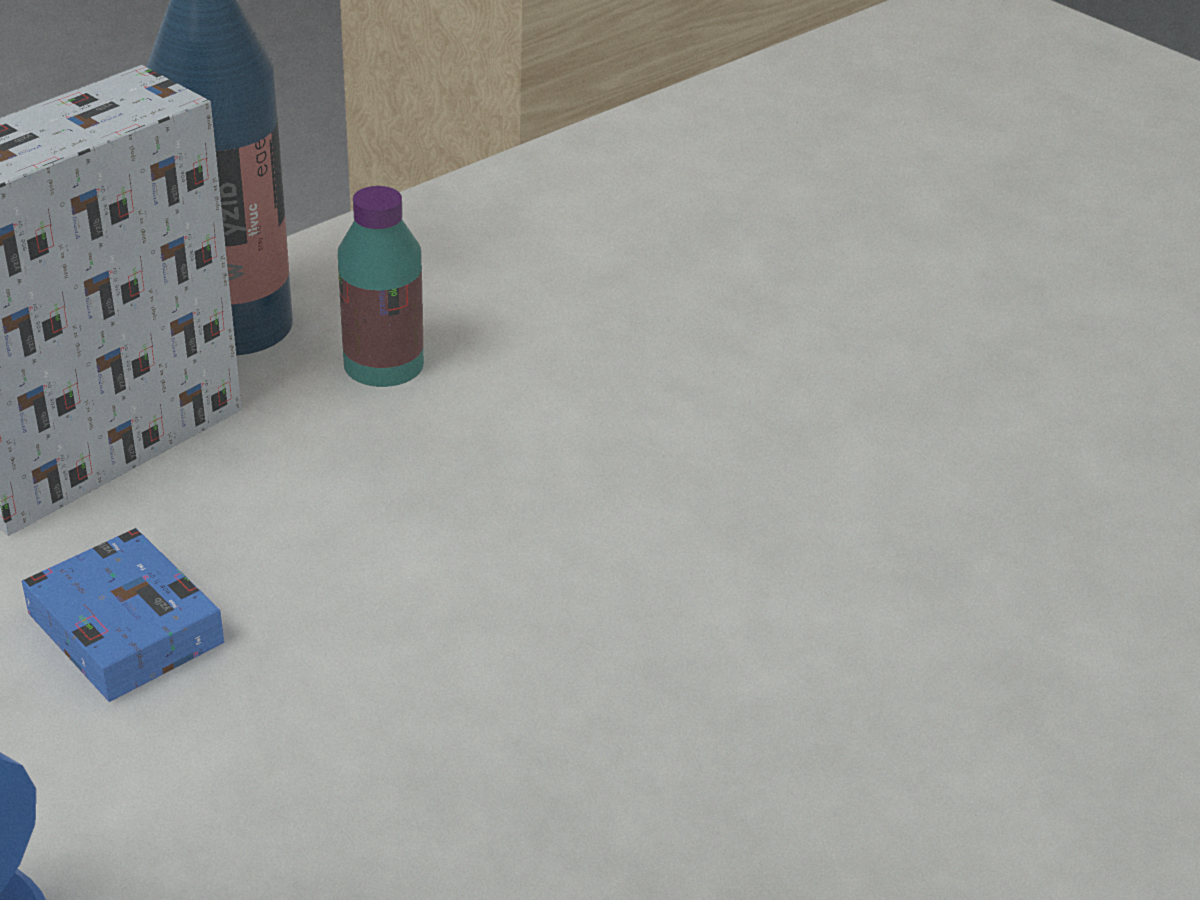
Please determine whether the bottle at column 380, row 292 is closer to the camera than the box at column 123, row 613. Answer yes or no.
no
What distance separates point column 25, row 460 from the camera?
1003 mm
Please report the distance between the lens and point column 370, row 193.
1096 mm
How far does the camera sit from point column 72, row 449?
1027 mm
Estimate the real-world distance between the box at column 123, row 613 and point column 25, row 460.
126 mm
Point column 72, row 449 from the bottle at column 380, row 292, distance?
208 mm
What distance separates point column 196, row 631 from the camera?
940 mm
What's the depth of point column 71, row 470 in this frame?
1033 mm
